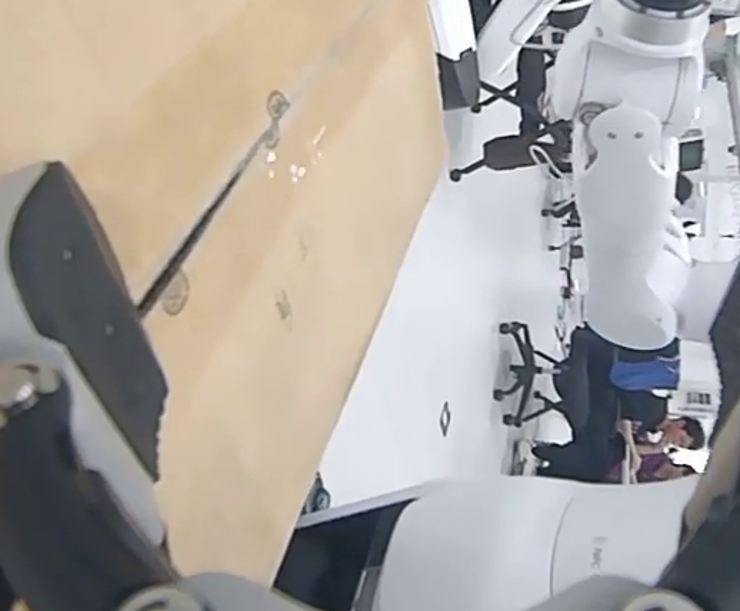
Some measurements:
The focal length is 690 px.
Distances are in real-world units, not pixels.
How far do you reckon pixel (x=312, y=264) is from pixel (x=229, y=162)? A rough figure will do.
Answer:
The distance of pixel (x=312, y=264) from pixel (x=229, y=162) is about 2 inches.
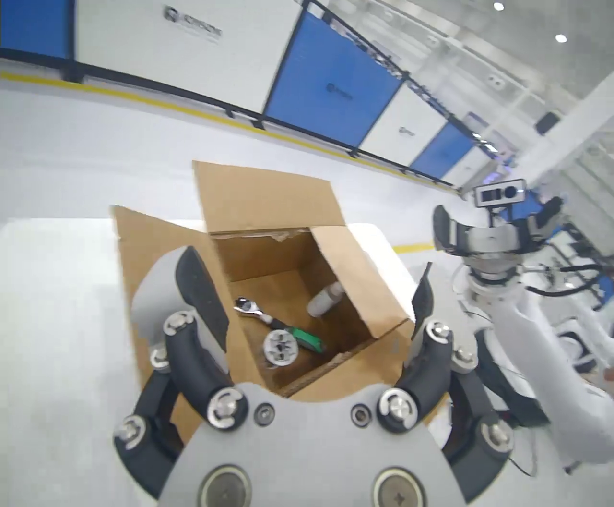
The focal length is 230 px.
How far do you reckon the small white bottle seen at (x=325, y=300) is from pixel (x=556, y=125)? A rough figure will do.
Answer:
The distance of the small white bottle seen at (x=325, y=300) from pixel (x=556, y=125) is about 261 inches.
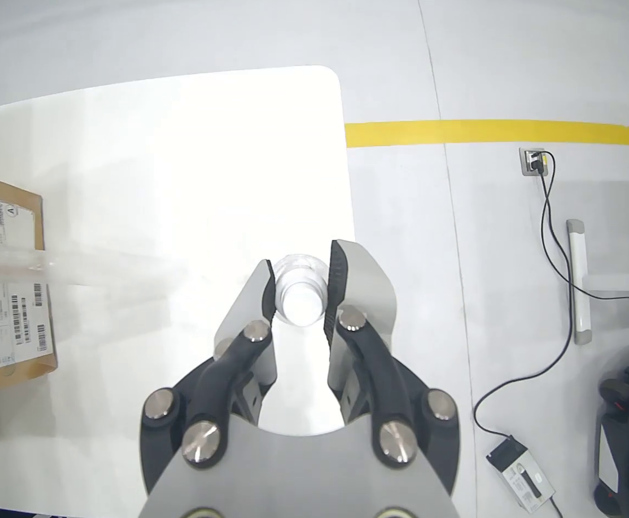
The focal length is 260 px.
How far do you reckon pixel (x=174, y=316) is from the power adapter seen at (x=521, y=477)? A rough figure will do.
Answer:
The distance of pixel (x=174, y=316) from the power adapter seen at (x=521, y=477) is about 49 inches.
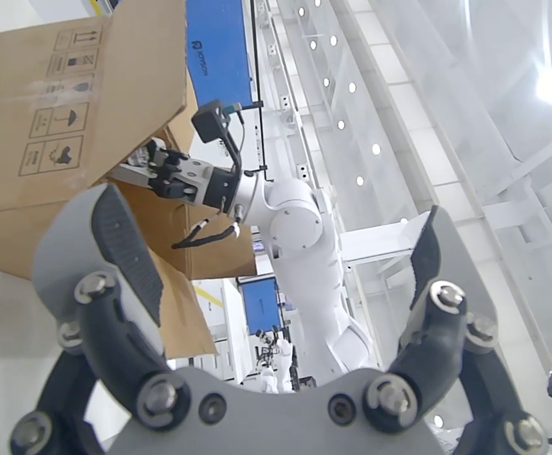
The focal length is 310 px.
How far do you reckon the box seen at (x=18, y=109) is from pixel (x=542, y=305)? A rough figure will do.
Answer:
The distance of the box seen at (x=18, y=109) from pixel (x=542, y=305) is about 228 inches.
